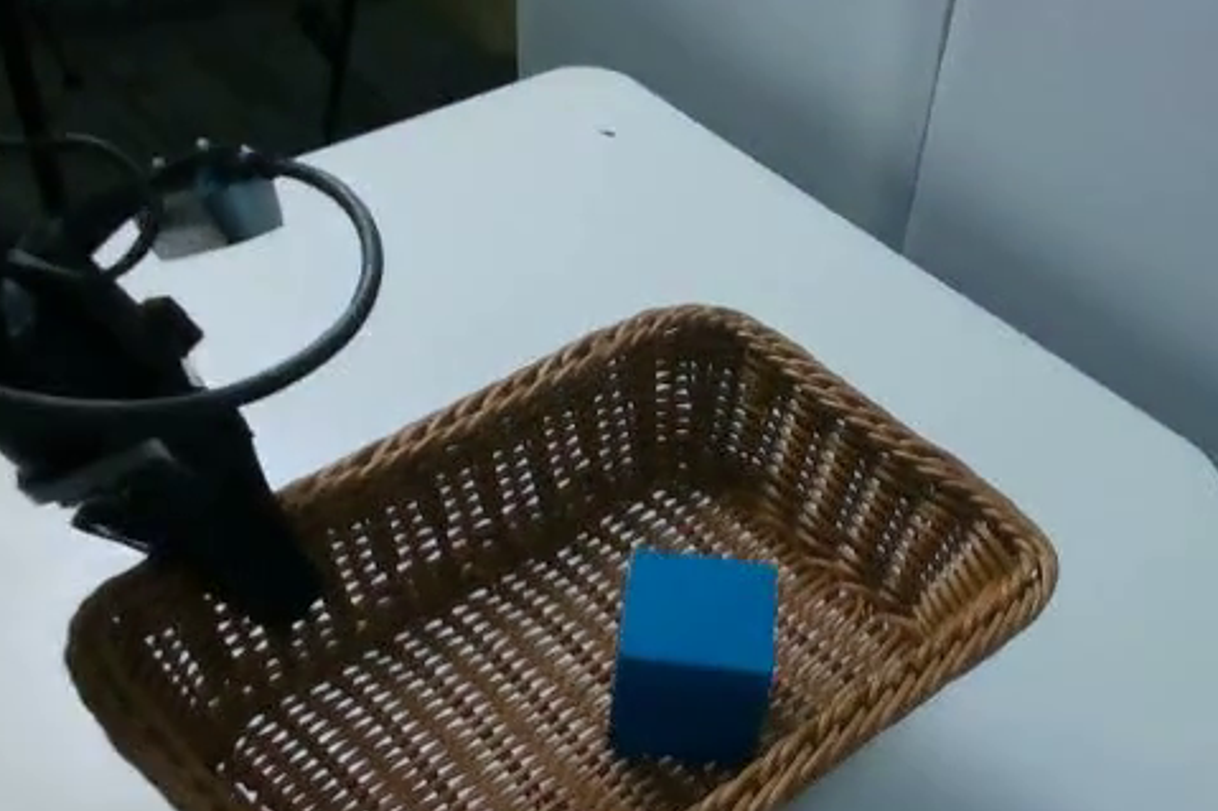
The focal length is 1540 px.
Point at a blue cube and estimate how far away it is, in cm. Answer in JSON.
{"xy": [697, 616], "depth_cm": 53.5}
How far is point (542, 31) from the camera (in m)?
1.180
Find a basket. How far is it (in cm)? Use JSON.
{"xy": [397, 769], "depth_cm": 56.3}
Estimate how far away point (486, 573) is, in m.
0.625
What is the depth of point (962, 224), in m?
0.919
